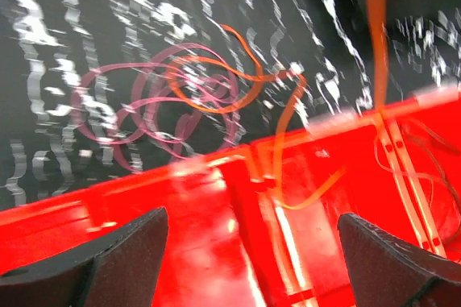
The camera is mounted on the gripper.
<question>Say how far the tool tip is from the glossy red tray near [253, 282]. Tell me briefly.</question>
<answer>Measured from the fingertips, the glossy red tray near [253, 282] is 17.4cm away.</answer>
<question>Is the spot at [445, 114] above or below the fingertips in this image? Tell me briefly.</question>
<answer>The spot at [445, 114] appears above the fingertips in the image.</answer>
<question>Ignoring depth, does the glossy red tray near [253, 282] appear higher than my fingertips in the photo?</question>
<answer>No.</answer>
